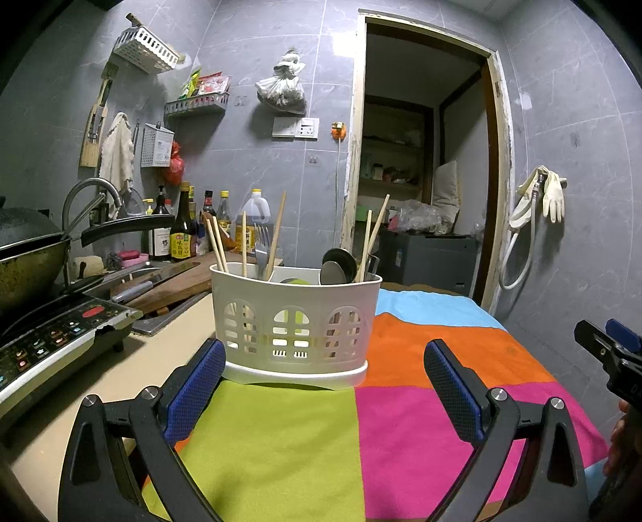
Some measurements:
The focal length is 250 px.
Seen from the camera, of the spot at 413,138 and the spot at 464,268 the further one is the spot at 413,138.
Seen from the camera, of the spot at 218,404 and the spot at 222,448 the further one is the spot at 218,404.
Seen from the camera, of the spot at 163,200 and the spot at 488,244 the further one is the spot at 488,244.
